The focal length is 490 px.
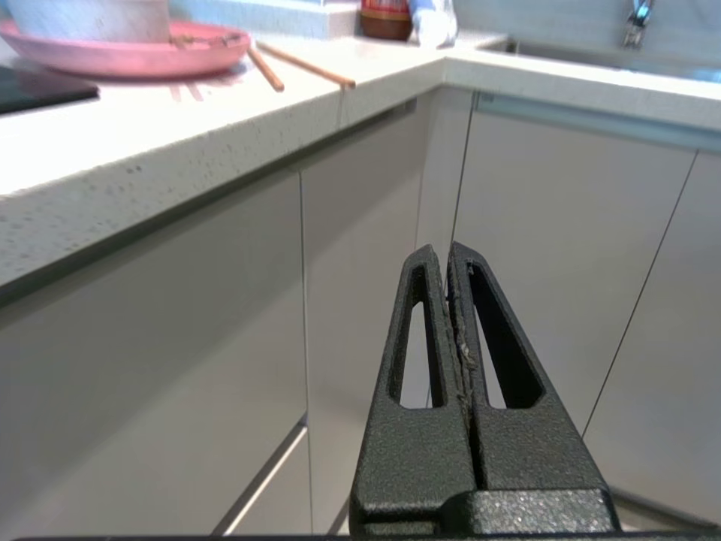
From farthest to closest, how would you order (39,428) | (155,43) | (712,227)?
(712,227), (155,43), (39,428)

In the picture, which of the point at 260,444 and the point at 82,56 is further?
the point at 260,444

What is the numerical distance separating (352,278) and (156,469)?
0.327 metres

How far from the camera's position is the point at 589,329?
81.1 centimetres

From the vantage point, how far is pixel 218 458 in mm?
493

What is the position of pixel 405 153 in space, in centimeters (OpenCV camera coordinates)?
(6.4, -16.4, 68.2)

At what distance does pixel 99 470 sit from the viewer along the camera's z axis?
35.8 cm

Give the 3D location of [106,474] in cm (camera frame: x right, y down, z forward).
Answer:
(-18.3, 14.7, 36.5)

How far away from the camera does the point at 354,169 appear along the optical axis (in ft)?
1.870

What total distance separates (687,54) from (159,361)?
122.8 cm

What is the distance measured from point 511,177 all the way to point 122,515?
25.74 inches

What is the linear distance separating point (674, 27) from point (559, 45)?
248 mm

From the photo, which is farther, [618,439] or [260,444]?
[618,439]

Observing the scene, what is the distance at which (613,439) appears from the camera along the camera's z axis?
894 millimetres

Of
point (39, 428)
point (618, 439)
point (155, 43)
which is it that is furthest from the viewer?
point (618, 439)

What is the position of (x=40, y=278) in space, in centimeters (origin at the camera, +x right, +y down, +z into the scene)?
(-17.5, 0.4, 28.3)

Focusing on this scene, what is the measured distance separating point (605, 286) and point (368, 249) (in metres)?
0.405

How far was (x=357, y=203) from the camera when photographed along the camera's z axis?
0.599m

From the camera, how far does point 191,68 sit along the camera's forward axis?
0.451m

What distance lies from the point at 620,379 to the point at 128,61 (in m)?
0.855

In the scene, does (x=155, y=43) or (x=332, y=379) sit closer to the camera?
(x=155, y=43)

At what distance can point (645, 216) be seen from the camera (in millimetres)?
686

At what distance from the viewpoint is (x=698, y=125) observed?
0.580 m
